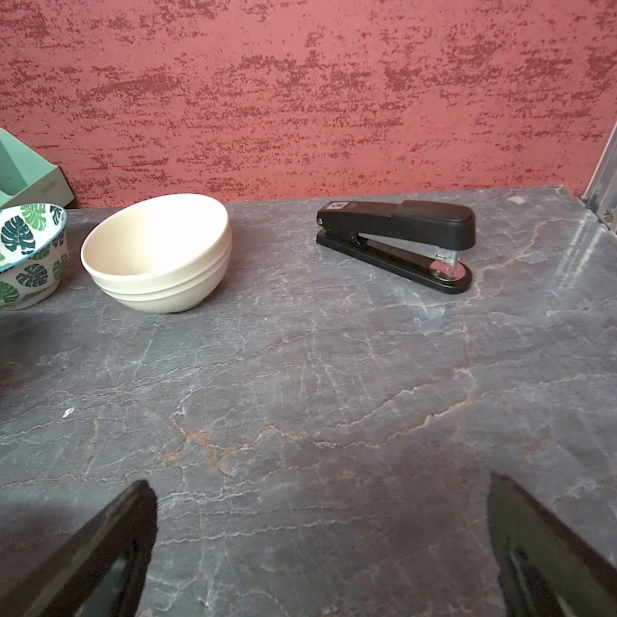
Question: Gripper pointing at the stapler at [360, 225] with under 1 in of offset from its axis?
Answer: Nope

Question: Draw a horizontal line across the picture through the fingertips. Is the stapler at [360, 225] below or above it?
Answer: Above

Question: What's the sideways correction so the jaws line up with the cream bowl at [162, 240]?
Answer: 14.4 cm left

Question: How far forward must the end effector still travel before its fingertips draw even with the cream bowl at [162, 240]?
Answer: 24.8 cm

